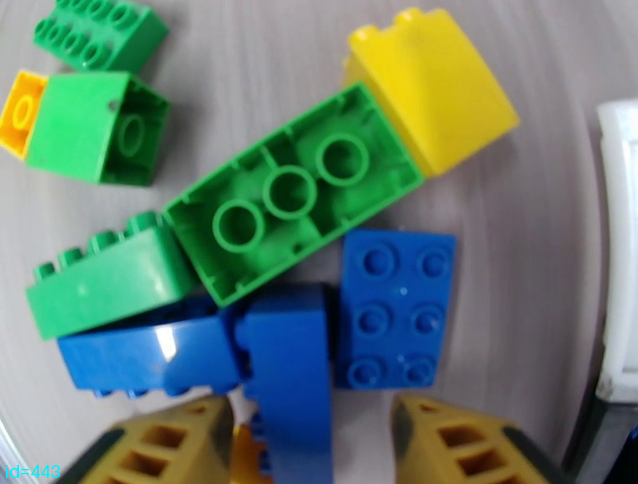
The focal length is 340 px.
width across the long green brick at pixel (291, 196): 3cm
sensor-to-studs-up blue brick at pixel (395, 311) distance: 9cm
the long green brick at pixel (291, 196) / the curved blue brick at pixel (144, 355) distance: 6cm
